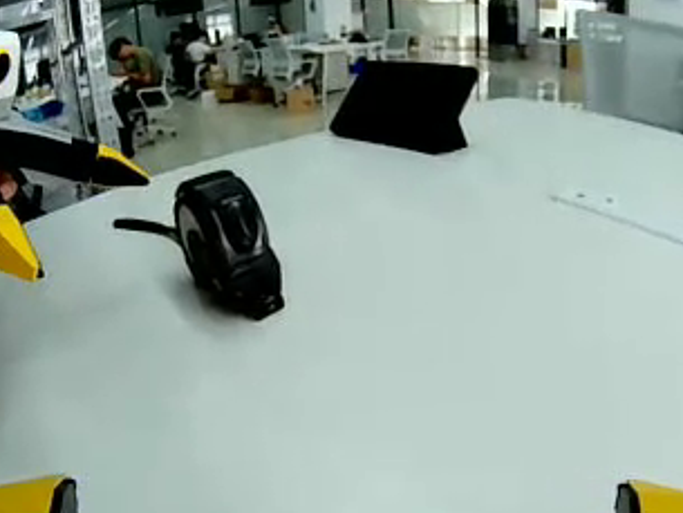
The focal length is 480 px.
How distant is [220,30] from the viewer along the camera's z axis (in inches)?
203.47

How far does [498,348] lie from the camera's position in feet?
0.849

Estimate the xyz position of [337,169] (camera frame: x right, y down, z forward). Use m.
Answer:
(-0.006, -0.107, 0.575)

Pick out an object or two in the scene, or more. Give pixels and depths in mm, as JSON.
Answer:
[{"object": "tape measure", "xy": [225, 245], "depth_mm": 300}]

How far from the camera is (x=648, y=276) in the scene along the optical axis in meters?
0.310

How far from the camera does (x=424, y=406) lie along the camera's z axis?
225 mm

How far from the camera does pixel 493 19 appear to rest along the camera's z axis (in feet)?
15.412

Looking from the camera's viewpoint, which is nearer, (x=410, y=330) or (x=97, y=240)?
(x=410, y=330)

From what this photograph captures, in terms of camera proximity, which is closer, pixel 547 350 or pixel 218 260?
pixel 547 350

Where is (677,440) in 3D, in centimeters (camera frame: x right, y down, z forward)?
(16.8, 9.2, 18.0)

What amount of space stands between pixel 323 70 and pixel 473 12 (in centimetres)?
198.9

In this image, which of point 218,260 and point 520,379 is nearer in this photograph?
point 520,379

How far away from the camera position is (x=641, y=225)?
0.383 metres

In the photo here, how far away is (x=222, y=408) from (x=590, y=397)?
0.191m

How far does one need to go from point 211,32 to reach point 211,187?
5718 millimetres

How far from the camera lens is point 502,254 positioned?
35.4cm

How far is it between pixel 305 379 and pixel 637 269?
0.874ft

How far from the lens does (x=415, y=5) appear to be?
16.055 feet
